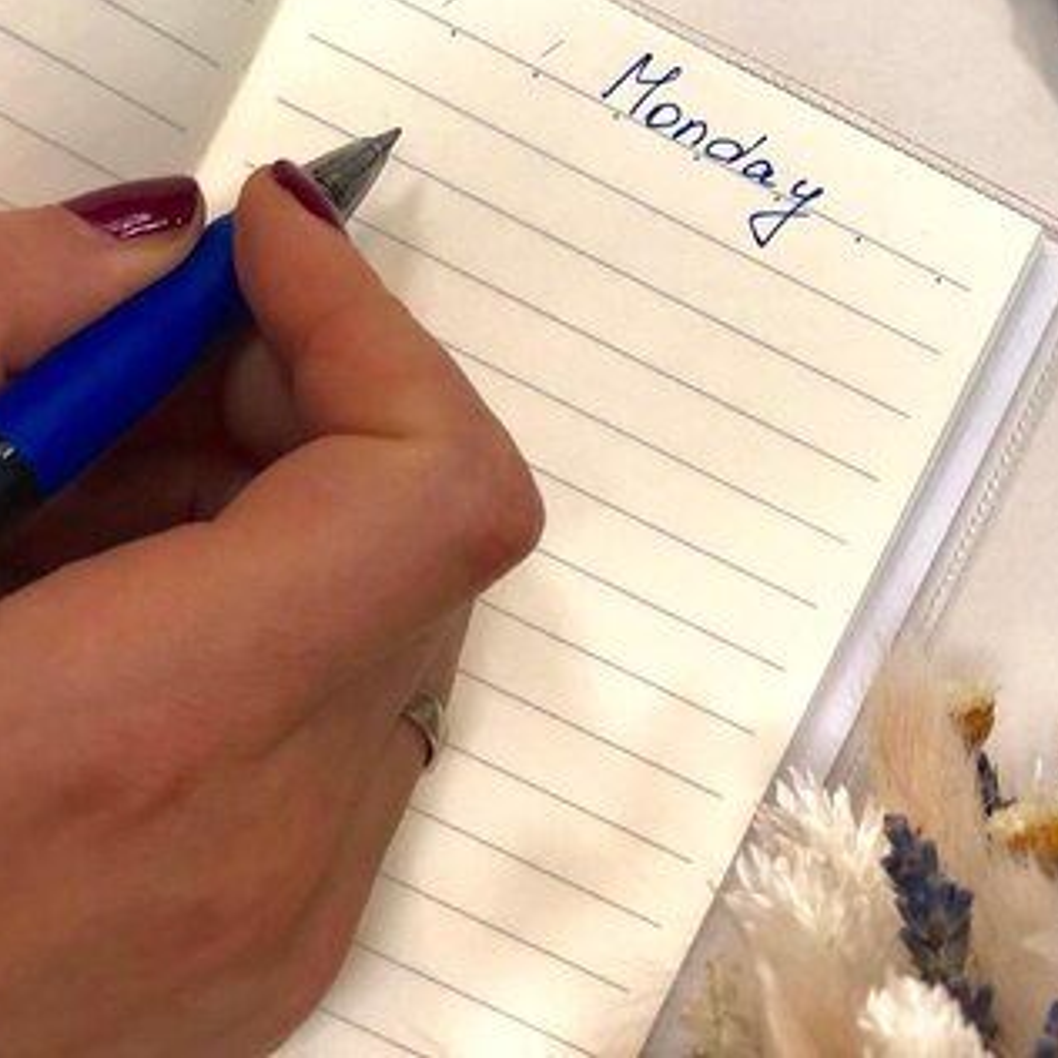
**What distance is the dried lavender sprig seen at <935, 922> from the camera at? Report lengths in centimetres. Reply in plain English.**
Judging by eye, the dried lavender sprig seen at <935, 922> is 31.4cm from the camera.

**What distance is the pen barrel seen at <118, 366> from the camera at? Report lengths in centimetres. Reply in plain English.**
Judging by eye, the pen barrel seen at <118, 366> is 32.4cm from the camera.

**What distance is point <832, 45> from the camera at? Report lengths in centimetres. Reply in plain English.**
Judging by eye, point <832, 45> is 38.4cm from the camera.

